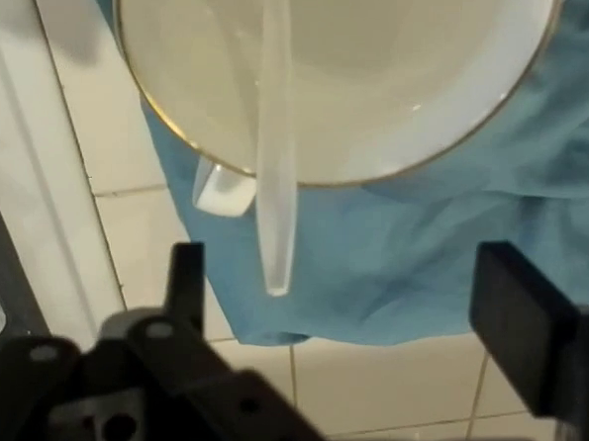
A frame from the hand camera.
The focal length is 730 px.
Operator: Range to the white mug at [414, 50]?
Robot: about 17.6 cm
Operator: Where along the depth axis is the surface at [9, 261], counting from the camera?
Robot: about 33.2 cm
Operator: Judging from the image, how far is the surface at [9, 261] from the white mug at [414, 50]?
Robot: about 23.4 cm
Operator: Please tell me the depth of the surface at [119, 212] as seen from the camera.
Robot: about 31.7 cm
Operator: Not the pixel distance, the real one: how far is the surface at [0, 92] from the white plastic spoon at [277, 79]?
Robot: about 15.3 cm
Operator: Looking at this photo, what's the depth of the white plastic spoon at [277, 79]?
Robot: about 16.9 cm
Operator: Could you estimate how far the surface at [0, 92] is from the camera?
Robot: about 27.2 cm
